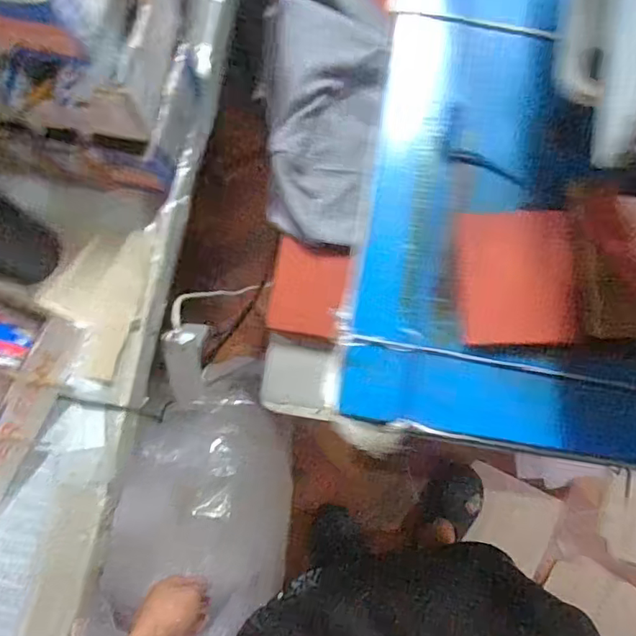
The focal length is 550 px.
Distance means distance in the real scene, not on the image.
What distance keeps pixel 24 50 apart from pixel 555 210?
51.4 cm

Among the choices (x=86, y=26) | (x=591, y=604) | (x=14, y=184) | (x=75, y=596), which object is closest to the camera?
(x=86, y=26)

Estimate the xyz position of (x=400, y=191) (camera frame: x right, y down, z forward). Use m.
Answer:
(0.061, -0.089, 0.396)

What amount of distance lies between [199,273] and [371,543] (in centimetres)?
74.6

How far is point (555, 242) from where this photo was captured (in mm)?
369

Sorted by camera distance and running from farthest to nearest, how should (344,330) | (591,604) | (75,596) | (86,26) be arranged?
(591,604) > (75,596) > (86,26) > (344,330)

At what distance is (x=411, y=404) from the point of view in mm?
355

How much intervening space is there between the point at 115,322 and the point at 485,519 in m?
1.036

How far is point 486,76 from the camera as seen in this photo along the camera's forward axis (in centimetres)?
40.1

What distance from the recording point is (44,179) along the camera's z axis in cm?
68.6

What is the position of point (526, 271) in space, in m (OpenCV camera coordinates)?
(0.144, -0.030, 0.369)

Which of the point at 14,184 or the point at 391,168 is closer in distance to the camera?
the point at 391,168

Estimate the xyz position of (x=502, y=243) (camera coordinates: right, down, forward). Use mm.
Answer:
(130, -50, 379)

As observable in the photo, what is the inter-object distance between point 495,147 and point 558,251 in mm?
87

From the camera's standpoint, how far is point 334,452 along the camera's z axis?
1.313m

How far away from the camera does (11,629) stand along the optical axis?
0.584 metres

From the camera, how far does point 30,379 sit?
58.9 centimetres

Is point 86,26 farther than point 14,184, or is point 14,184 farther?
point 14,184

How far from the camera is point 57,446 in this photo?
2.054 feet

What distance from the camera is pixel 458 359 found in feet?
1.174

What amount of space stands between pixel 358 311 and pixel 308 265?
0.152 m

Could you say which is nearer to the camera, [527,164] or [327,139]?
[527,164]

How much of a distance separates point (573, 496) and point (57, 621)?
1.155 meters
